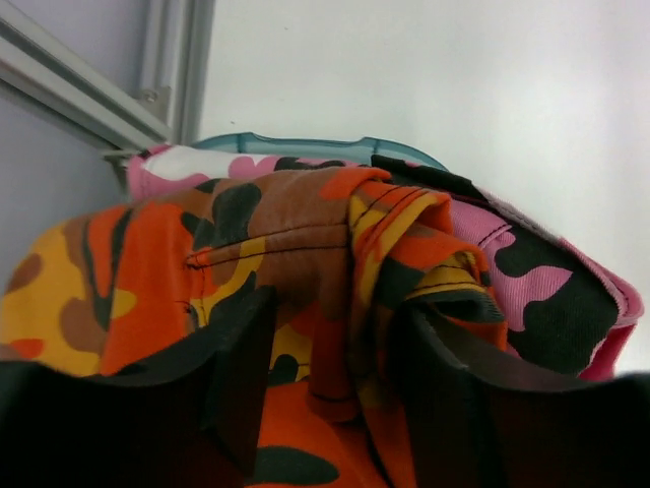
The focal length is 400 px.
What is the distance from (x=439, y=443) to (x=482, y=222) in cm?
6.3

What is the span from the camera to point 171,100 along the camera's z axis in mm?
383

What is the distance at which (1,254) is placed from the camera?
26.3 cm

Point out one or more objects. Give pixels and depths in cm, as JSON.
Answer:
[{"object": "pink camouflage garment", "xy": [554, 268], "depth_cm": 11.1}, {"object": "trousers", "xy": [153, 255], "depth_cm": 18.1}]

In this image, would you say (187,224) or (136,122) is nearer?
(187,224)

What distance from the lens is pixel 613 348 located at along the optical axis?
0.457 ft

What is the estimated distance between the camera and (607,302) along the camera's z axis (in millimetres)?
105

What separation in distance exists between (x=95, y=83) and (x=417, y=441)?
315 mm

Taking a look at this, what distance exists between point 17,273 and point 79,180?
3.81 inches

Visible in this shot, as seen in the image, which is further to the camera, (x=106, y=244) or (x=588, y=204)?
(x=588, y=204)

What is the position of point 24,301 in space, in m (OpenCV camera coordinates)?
(-0.190, 0.035, 0.243)

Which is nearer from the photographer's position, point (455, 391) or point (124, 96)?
point (455, 391)

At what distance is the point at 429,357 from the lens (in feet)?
0.31

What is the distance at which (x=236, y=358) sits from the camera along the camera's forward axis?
0.10 meters

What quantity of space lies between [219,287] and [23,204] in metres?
0.22

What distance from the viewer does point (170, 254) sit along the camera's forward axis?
0.573ft

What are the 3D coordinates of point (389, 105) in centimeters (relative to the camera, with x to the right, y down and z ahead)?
(5.5, -12.8, 36.4)

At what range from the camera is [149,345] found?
0.582 feet
